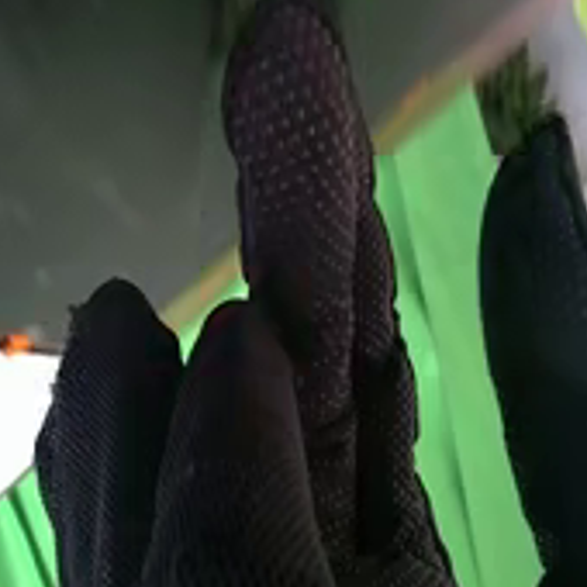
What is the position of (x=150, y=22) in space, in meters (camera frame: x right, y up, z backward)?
(-0.034, 0.036, -0.092)

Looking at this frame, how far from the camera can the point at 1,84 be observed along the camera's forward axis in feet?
0.255

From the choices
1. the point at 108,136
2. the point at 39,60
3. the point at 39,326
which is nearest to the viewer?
the point at 39,60

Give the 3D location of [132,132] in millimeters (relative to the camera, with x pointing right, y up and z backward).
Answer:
(-49, 28, -116)

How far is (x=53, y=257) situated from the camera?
13.5cm

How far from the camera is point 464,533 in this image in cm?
135.3

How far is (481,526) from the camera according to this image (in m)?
1.336

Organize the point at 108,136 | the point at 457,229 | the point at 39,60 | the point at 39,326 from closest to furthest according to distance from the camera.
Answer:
the point at 39,60
the point at 108,136
the point at 39,326
the point at 457,229

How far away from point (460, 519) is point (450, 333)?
367 mm

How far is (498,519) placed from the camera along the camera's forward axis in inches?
53.20

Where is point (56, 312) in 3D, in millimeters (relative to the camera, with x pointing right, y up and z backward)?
(-107, -5, -167)

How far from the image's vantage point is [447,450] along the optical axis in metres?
1.351

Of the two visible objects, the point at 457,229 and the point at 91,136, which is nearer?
the point at 91,136

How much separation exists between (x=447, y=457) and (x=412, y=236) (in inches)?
17.26

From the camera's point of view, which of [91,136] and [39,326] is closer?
[91,136]

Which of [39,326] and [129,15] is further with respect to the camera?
[39,326]

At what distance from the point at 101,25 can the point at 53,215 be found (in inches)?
2.07

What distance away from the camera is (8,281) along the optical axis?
0.421 feet

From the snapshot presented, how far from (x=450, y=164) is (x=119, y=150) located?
4.552ft

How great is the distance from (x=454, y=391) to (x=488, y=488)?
23.4 cm

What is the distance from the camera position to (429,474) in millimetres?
1331

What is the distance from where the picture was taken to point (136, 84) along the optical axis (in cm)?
10.2
